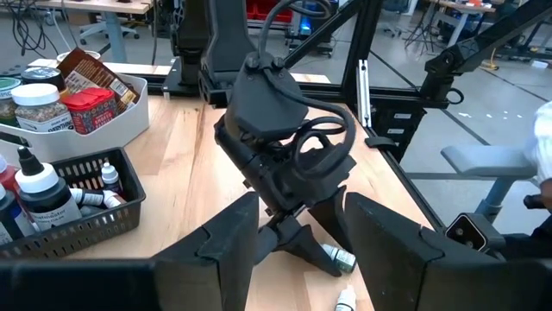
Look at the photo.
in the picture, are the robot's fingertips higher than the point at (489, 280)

yes

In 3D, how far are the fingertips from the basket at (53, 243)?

11.1in

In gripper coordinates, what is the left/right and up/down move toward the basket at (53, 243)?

left 8.9in / down 4.4in

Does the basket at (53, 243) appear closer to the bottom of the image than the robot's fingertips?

yes

